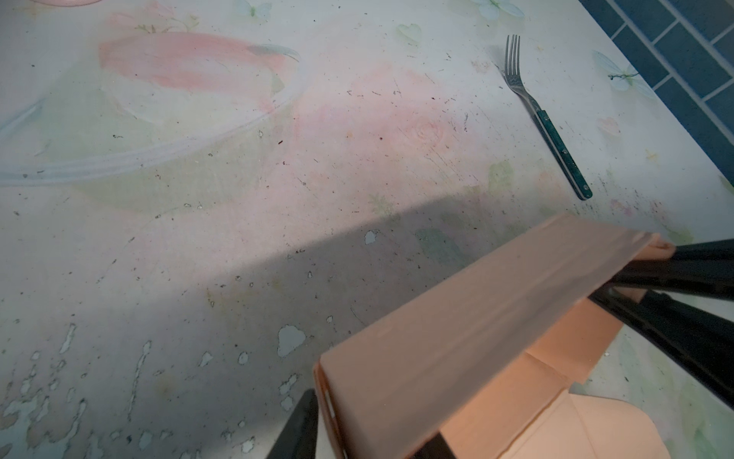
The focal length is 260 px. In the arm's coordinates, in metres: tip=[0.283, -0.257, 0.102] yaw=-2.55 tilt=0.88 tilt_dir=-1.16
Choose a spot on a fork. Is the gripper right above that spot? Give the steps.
Fork: pixel (510, 74)
Spot straight below the gripper: (354, 400)
Offset right in the picture ≈ 0.237 m
Offset up in the picture ≈ 0.353 m
Picture right, in the arm's axes = (cos(yaw), sin(yaw)) = (cos(-2.55), sin(-2.55)) = (-0.830, -0.558)
Picture up, in the arm's axes = (-sin(yaw), cos(yaw)) = (0.558, -0.830)
Move = offset right × picture right + offset up × picture up = 0.237 × (-0.830, -0.558) + 0.353 × (0.558, -0.830) = (0.000, -0.425) m
New position = tip + move = (0.283, -0.257) + (0.000, -0.425) = (0.283, -0.682) m
Distance to move = √(0.000² + (-0.425)²) = 0.425 m
Lined up (within 0.02 m)? 0.425 ≥ 0.02, so no
